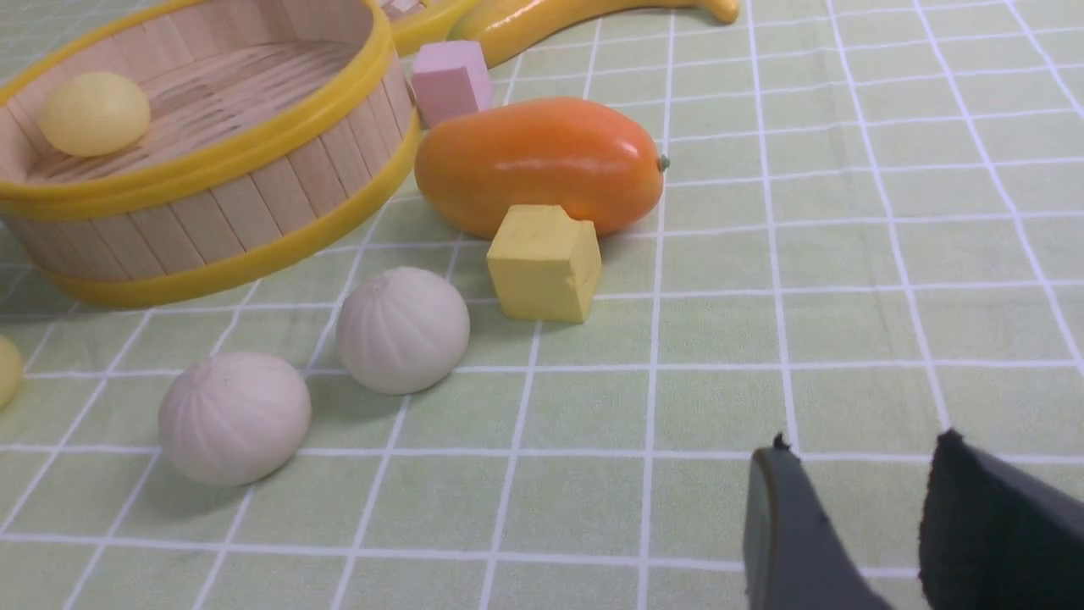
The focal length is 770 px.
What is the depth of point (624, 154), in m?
0.313
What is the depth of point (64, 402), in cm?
33.4
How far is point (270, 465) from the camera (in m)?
0.275
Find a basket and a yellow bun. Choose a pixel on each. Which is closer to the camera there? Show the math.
Basket: at (268, 162), depth: about 34.3 cm
Yellow bun: at (96, 108), depth: about 40.5 cm
Comparison: 34.3 < 40.5
Answer: basket
